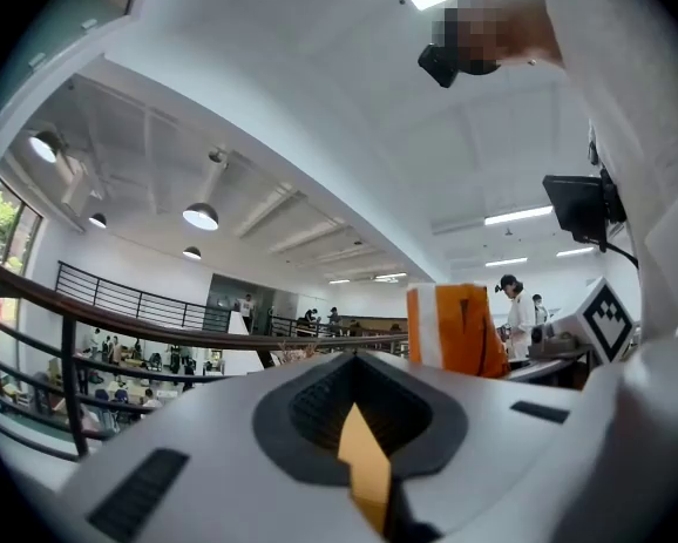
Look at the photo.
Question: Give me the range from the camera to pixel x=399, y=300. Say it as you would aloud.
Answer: five hundred twelve centimetres

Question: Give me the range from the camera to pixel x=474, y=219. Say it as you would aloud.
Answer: two hundred ninety-nine centimetres

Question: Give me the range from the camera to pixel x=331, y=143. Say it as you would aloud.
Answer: one hundred twenty-four centimetres

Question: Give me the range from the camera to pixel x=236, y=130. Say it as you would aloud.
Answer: sixty-eight centimetres

